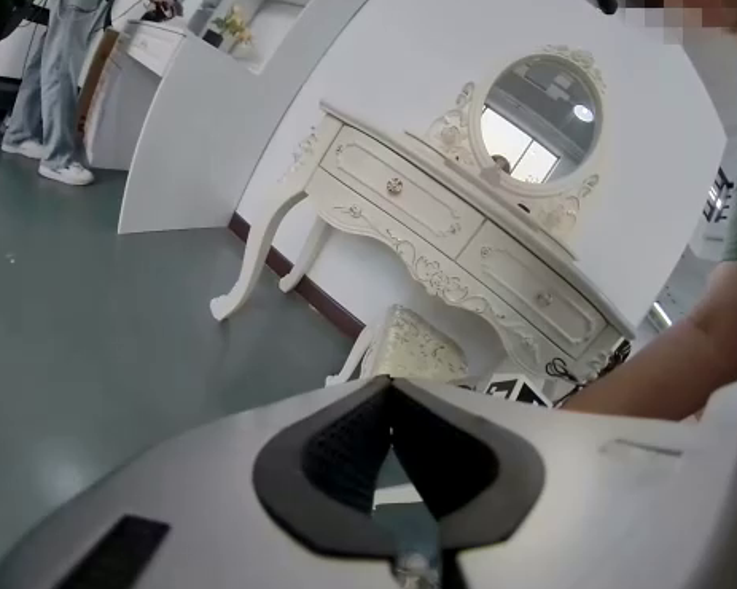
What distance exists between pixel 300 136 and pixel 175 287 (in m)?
0.843

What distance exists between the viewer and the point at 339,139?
500mm

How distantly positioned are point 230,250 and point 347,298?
0.629 m

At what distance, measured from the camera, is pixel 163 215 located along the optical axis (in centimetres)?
82.2

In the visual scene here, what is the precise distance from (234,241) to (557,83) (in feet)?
5.500

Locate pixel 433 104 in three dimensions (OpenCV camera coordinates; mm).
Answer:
(252, -739, 741)

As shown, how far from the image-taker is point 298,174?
558 mm

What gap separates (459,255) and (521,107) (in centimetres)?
74.4

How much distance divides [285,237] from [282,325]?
43.9 cm

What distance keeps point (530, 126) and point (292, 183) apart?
0.899m

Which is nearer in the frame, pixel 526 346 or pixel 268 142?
pixel 526 346

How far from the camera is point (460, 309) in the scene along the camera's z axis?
965 mm

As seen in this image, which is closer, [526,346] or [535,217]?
[526,346]

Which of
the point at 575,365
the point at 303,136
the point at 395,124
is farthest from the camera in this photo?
the point at 303,136

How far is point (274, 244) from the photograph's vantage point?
3.790 feet

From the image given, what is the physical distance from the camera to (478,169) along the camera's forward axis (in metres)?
0.748

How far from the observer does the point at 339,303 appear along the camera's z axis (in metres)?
1.120

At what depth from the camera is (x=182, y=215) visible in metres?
0.909

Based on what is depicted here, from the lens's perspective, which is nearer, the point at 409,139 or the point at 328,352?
the point at 409,139

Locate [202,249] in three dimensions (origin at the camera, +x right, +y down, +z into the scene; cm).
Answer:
(-75.8, -18.5, 97.3)

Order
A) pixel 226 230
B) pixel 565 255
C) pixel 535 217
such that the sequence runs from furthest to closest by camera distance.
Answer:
pixel 226 230
pixel 535 217
pixel 565 255

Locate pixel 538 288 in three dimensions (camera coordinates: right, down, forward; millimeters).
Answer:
(370, -2, 457)

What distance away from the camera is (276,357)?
2.689 feet
